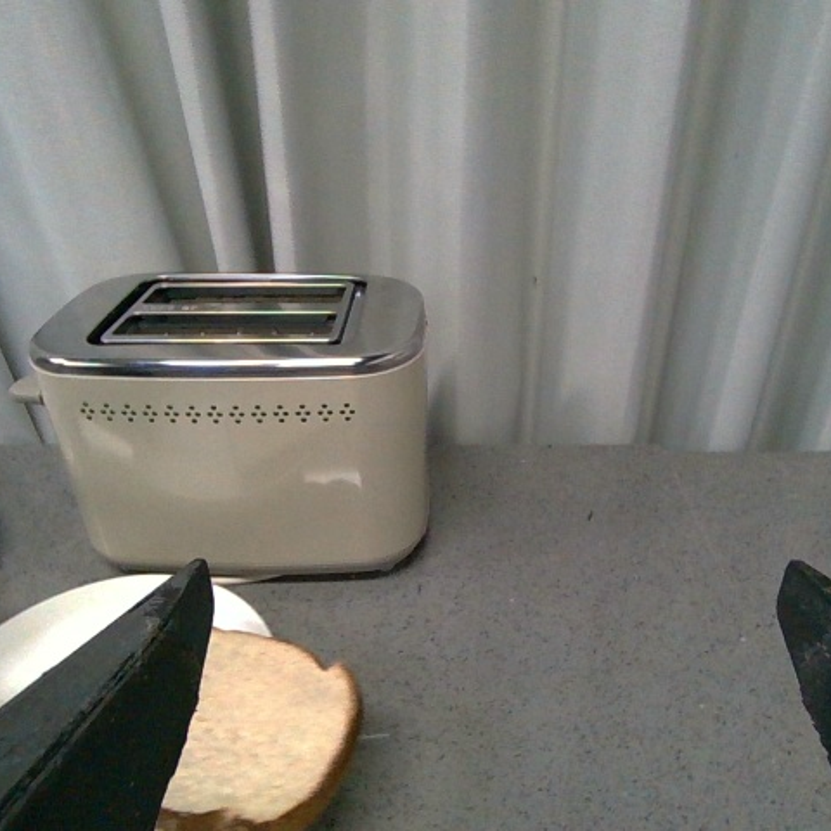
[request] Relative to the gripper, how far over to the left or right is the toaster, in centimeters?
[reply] 12.1 centimetres left, roughly.
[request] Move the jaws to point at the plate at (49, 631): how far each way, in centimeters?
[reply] Translate 25.3 centimetres left and 26.9 centimetres down.
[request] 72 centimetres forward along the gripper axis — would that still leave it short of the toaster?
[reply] No
